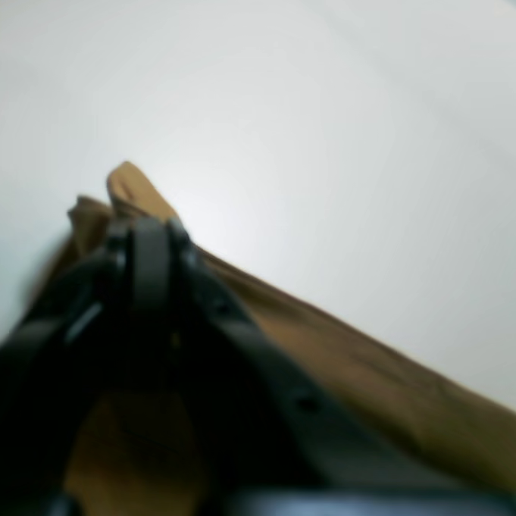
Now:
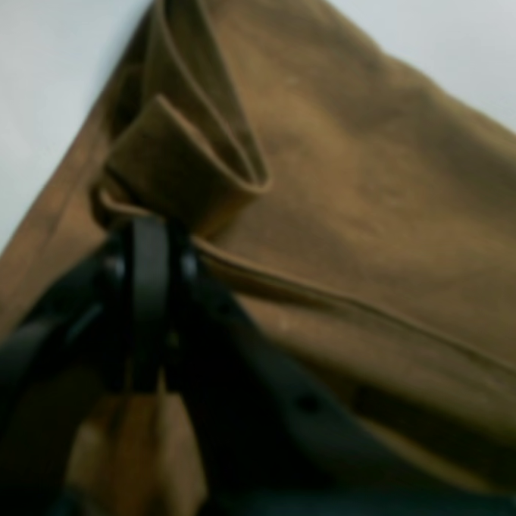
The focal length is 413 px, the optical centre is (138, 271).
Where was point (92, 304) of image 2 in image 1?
on the gripper
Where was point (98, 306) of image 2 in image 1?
on the gripper
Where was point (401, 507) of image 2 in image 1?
on the gripper
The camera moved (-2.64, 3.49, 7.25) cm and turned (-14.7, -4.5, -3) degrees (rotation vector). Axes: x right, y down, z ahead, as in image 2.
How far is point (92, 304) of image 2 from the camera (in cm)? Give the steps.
Match in image 1: it moves with the camera, so can't triangulate
Depth ≈ 8.8 cm
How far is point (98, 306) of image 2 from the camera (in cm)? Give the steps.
Match in image 1: it moves with the camera, so can't triangulate
Depth ≈ 9.0 cm
